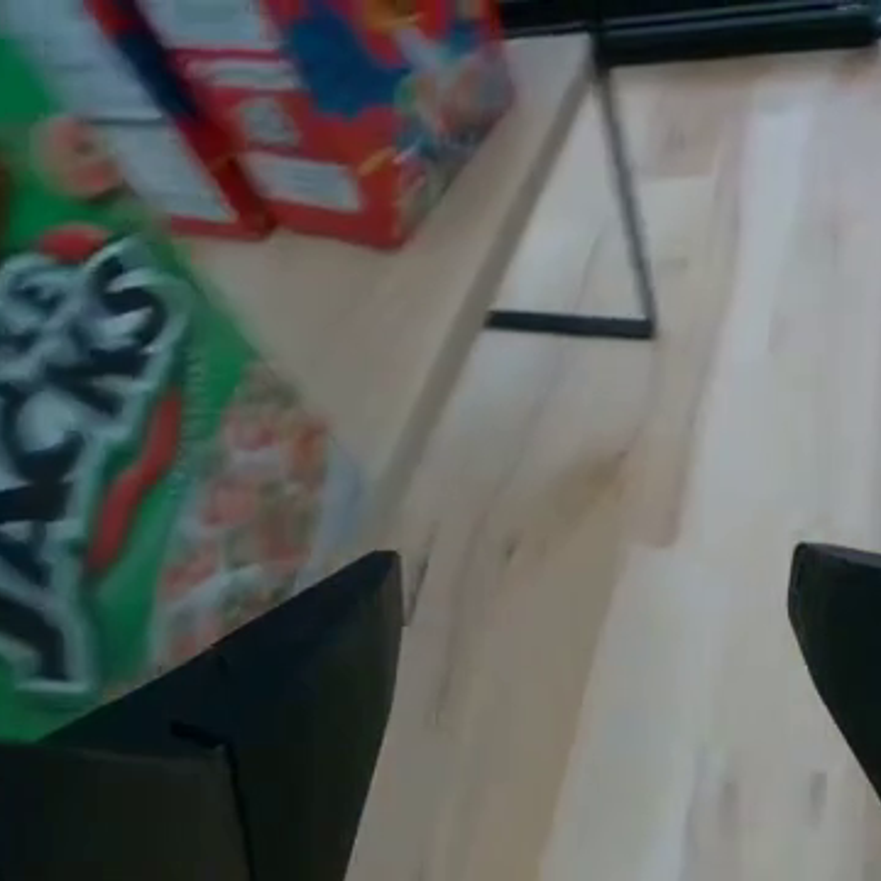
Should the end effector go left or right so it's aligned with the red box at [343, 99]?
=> Left
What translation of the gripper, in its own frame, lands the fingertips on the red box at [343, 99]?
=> Left 54 mm, then up 70 mm, then forward 112 mm
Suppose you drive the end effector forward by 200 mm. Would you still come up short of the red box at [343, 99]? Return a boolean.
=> False
